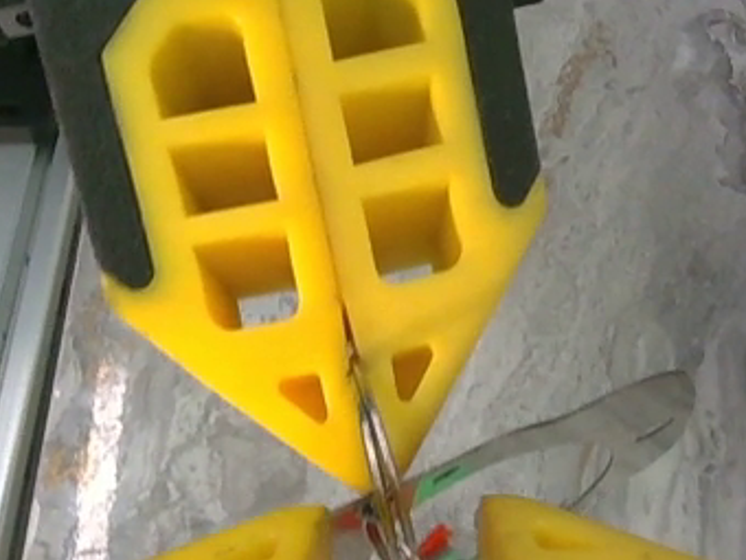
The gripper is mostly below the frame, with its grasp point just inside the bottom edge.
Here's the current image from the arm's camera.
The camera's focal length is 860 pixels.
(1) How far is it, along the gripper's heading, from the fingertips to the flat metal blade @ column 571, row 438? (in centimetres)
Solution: 15.8 centimeters
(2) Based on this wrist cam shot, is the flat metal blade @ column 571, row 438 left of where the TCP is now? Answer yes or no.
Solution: no
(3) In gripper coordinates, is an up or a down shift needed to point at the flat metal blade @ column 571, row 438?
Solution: down
